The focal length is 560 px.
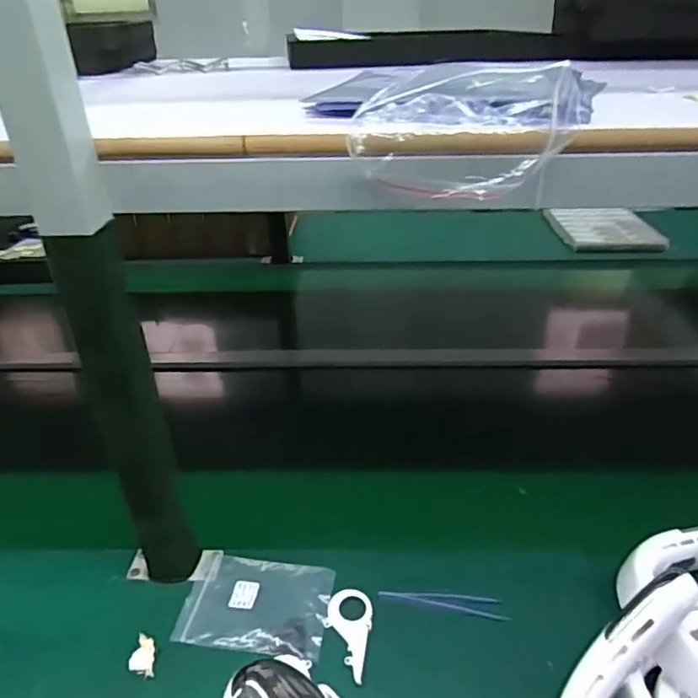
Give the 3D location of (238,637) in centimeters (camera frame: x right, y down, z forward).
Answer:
(-11.0, 28.7, 55.5)

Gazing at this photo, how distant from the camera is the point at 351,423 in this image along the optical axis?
141.1 cm

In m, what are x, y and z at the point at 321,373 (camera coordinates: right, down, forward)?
(-0.070, 0.063, 1.419)

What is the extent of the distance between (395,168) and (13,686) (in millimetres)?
586

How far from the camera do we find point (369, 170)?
0.417 meters

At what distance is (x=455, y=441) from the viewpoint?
1337 mm

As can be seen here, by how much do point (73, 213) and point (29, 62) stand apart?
9.7cm

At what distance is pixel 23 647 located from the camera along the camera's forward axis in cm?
55.8

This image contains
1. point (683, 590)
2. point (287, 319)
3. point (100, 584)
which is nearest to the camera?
point (683, 590)

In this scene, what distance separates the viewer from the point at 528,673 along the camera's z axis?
52.3 centimetres

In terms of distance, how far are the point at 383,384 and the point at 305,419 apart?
0.709ft

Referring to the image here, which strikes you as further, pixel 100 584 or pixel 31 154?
pixel 100 584

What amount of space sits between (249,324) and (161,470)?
974 mm

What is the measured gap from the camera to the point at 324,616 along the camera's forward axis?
22.59 inches

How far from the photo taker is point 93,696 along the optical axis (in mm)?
519

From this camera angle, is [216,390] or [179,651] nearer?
[179,651]

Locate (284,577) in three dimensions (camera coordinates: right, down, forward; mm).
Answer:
(-70, 248, 605)

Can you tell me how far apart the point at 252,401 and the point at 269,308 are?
0.871 feet

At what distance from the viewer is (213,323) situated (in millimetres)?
1491

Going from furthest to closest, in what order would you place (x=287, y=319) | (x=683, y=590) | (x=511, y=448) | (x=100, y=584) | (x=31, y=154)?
(x=287, y=319) → (x=511, y=448) → (x=100, y=584) → (x=683, y=590) → (x=31, y=154)

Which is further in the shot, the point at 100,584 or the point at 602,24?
the point at 602,24

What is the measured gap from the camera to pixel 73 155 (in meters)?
0.389

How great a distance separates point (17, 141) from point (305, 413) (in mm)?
1085
